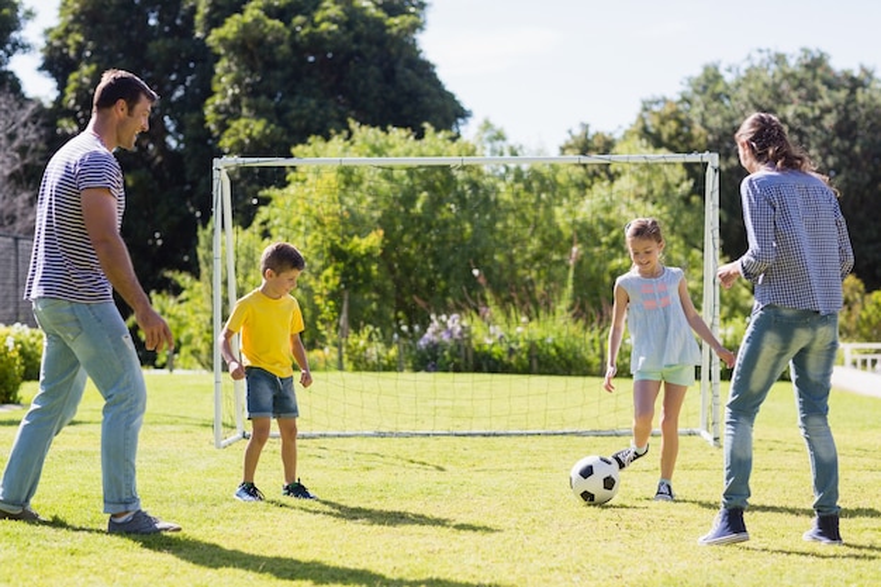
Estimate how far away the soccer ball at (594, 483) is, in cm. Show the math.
Endpoints: (569, 480), (619, 480)
Actual span ~ 25.7 cm
Span in the image = 619 - 569 = 50 px
Focal length ~ 1160 px
Depth = focal length * actual span / span in the image = 1160 * 25.7 / 50 = 596.2 cm
